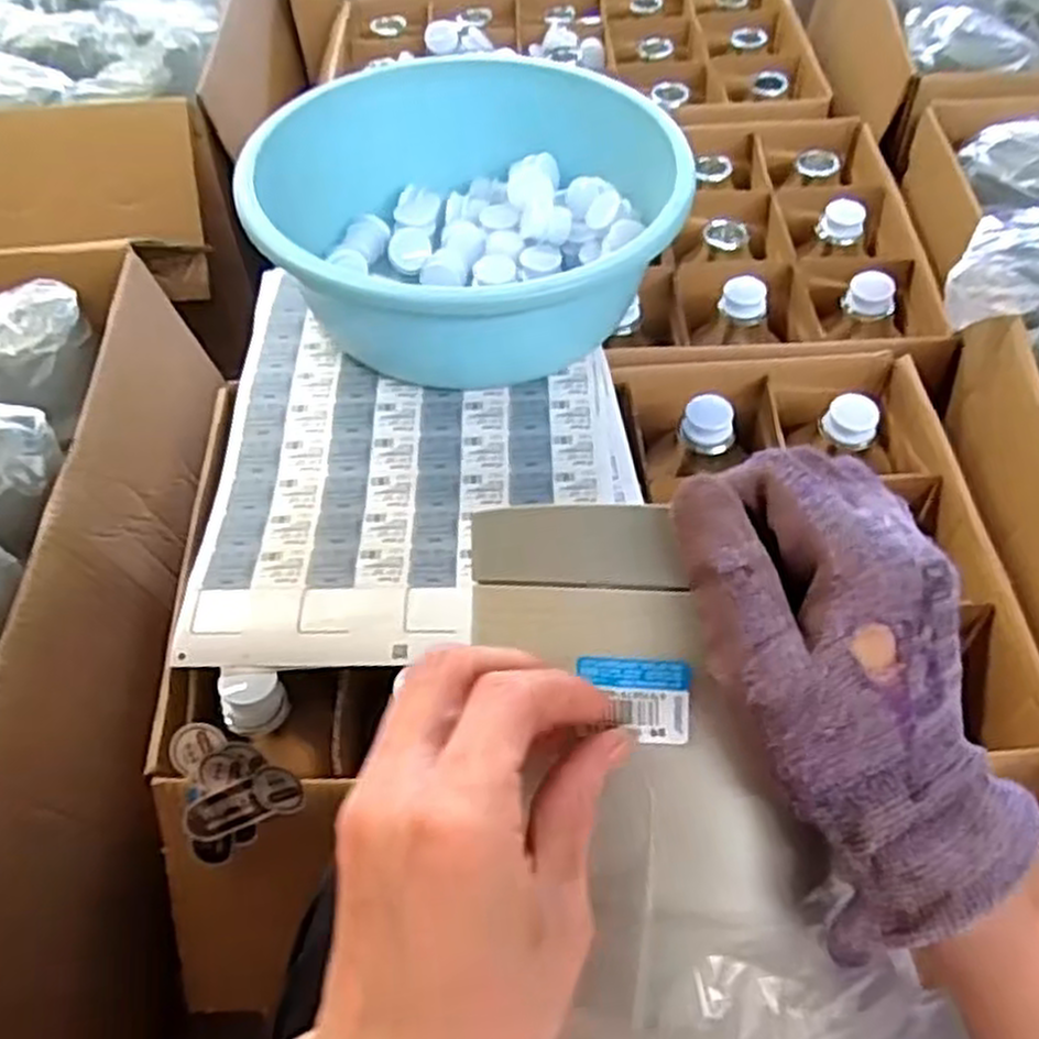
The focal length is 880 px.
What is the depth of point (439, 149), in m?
0.716
